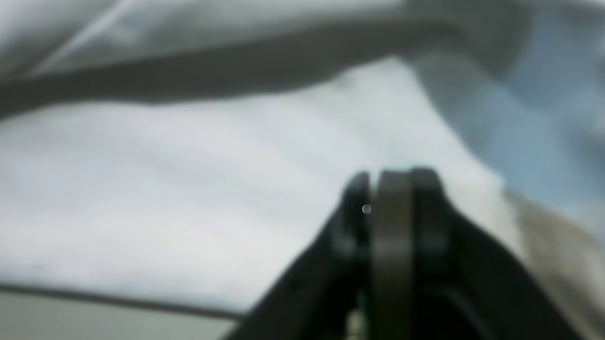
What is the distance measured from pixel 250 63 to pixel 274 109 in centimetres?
1.2

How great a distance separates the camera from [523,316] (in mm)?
68

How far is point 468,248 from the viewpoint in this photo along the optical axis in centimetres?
8.5

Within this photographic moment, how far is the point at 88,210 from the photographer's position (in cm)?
14.9

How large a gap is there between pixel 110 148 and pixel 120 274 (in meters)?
0.032

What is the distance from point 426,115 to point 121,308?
0.293ft

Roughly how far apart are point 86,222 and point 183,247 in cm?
2.6

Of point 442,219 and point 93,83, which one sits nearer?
point 442,219

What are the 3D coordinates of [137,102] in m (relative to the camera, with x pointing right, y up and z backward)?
(-0.040, 0.016, -0.146)

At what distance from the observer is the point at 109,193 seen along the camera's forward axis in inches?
5.85

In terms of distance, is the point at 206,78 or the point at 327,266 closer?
the point at 327,266

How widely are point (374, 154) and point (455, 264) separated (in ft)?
0.171

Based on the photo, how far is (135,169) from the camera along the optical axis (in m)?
0.147

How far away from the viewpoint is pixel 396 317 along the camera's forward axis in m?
0.088

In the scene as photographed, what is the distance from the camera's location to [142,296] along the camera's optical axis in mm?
142

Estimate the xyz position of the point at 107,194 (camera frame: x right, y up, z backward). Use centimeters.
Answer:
(-4.9, -0.7, -14.9)

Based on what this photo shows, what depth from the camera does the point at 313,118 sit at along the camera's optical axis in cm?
13.6

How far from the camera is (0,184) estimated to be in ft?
0.505

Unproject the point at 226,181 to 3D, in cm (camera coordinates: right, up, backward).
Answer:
(-1.8, -0.3, -14.2)

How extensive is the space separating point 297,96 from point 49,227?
0.073m
